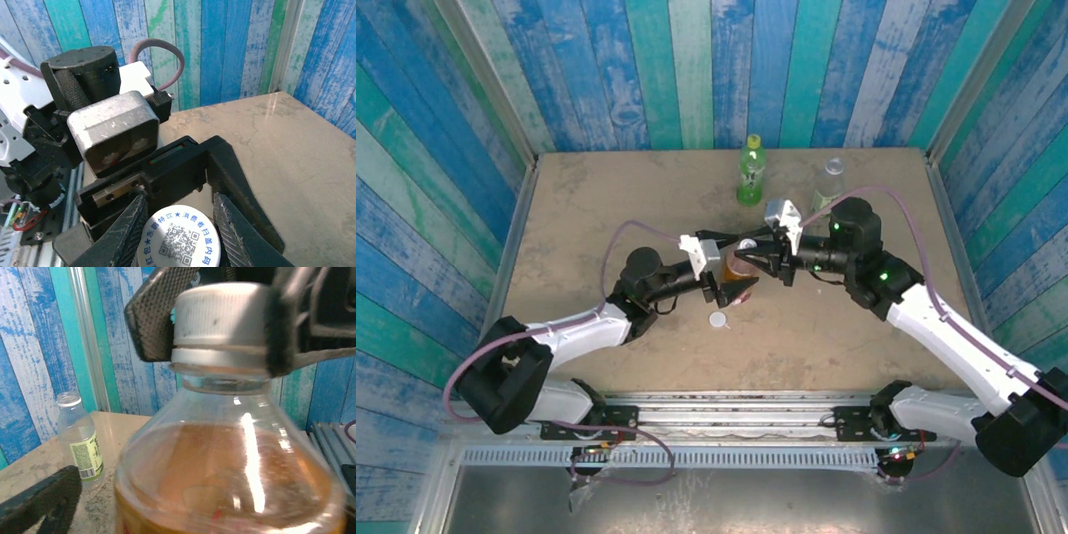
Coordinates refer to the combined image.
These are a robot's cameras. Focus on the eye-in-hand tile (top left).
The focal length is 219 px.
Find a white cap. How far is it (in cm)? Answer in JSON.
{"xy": [179, 240], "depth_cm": 7.6}
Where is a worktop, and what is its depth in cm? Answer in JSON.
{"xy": [289, 139], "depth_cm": 59.3}
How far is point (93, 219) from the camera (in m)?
0.15
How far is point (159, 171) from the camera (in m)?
0.15
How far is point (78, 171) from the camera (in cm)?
55.0
